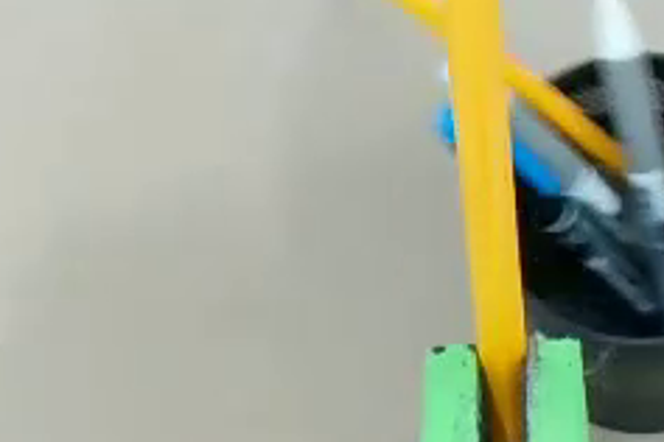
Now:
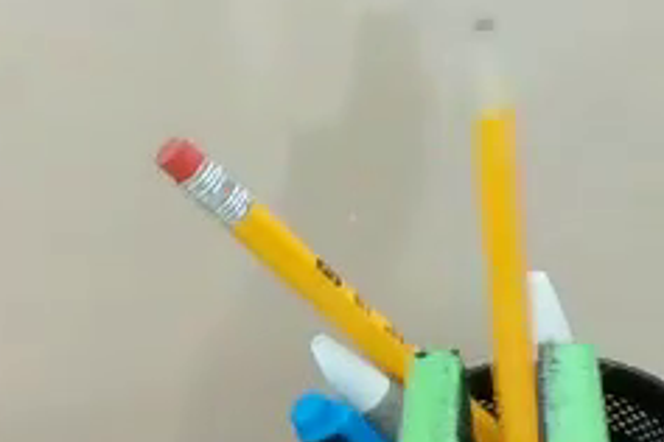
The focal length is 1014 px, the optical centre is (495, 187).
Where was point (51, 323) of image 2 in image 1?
[130, 108]
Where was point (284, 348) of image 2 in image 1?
[346, 89]
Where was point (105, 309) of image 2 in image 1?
[177, 86]
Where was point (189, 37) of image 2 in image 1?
out of view
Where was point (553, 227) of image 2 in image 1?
out of view
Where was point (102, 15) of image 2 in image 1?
out of view
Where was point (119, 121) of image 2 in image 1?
out of view
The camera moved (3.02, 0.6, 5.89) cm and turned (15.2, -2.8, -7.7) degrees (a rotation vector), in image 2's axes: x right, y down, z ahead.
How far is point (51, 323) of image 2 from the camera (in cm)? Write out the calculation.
In image 1: (130, 108)
Lens distortion: too large to triangulate
Estimated depth ~ 34.7 cm
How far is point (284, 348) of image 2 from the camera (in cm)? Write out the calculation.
In image 1: (346, 89)
Lens distortion: small
With the camera's turn undone = (346, 89) rotated by (-15.2, 2.8, 7.7) degrees = (392, 343)
Shift in x = 392 - 284 = 108 px
Pixels from centre = 392 - 495 = -103 px
Depth = (focal length * move right - pixels from centre * move ahead) / shift = (1014 * 3.02 - (-103) * 5.89) / 108 = (3062.28 - (-606.67)) / 108 = 3668.95 / 108 = 34.0 cm
